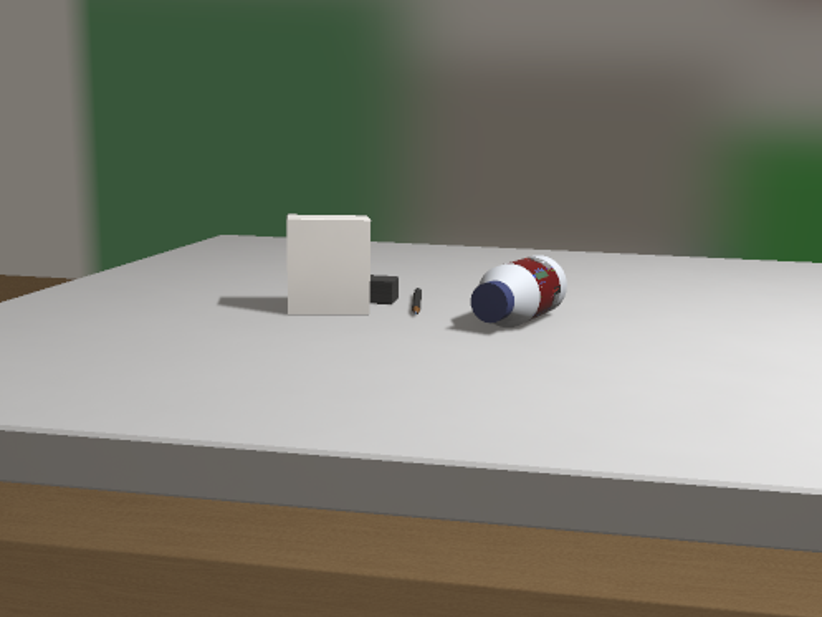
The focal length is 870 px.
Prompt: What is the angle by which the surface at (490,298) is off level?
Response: 90°

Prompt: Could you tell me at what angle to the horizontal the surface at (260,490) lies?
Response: 90°

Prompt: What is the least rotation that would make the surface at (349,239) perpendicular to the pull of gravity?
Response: 90°

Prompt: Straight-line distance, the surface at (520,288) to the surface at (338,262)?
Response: 15 cm

